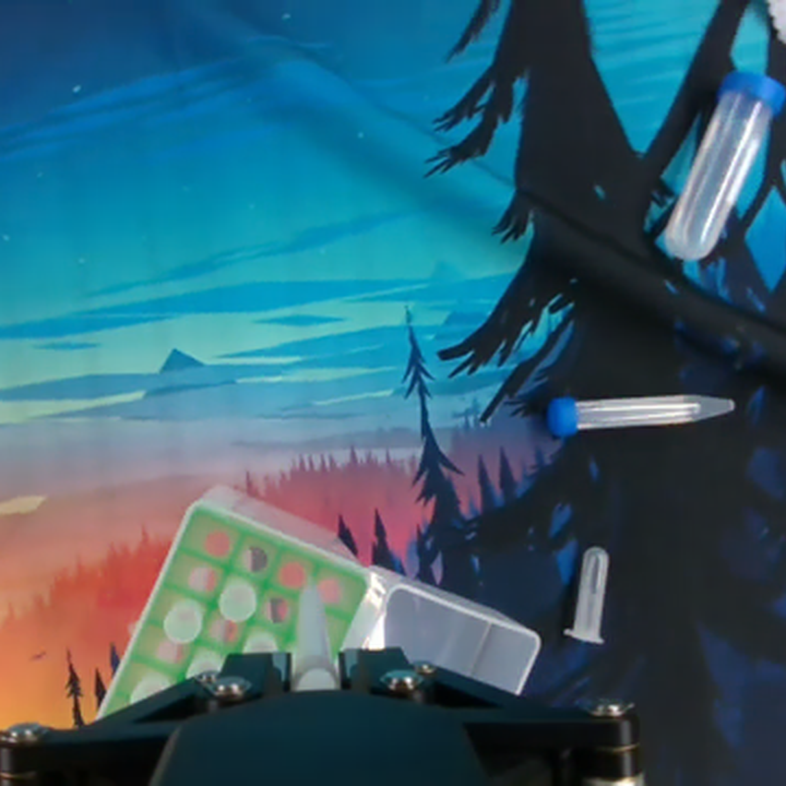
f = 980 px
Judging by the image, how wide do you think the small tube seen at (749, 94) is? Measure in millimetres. 29
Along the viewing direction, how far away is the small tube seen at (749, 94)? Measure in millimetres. 553
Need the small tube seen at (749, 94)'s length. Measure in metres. 0.108
